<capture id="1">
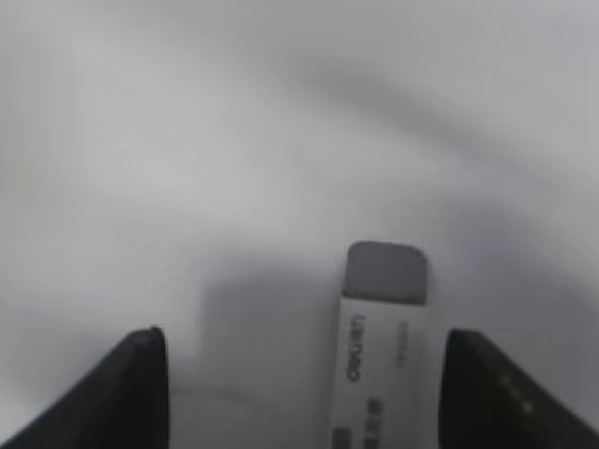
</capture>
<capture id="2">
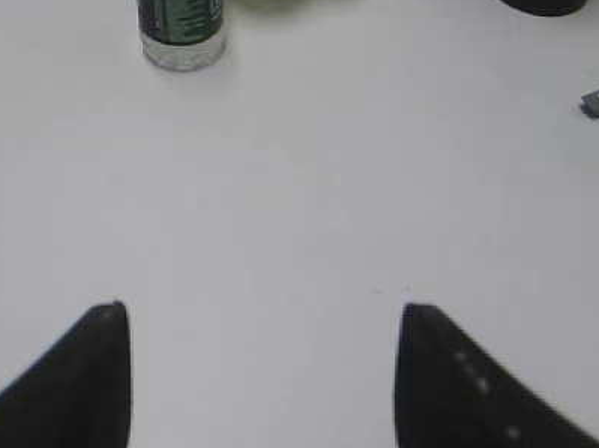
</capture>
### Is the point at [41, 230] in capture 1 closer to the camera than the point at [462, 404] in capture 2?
No.

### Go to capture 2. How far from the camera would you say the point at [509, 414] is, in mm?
Around 88 mm.

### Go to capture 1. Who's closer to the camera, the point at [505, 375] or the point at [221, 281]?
The point at [505, 375].

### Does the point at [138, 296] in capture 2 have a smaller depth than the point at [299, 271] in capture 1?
No.

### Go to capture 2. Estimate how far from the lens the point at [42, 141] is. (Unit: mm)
Around 457 mm.

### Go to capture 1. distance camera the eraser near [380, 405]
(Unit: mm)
Around 132 mm.

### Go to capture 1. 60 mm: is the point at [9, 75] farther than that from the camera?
Yes.

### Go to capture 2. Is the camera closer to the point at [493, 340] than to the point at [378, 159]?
Yes.

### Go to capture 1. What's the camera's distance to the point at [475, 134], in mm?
Around 137 mm.

